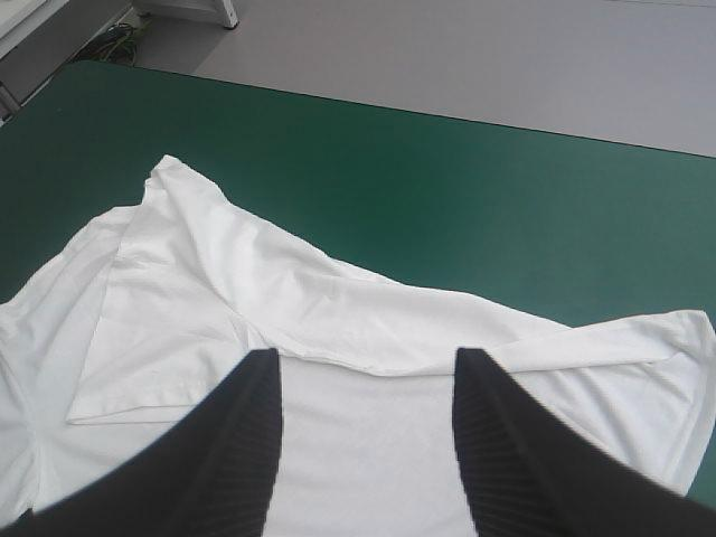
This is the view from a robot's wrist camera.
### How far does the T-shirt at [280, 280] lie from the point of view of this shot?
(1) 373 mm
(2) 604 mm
2

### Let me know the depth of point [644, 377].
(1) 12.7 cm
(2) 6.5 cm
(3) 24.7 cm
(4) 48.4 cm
4

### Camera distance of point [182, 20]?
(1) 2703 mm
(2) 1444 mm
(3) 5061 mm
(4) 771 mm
1

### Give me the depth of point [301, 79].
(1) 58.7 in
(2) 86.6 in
2

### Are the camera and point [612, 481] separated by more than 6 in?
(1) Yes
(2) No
2

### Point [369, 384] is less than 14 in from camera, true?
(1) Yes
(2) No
2

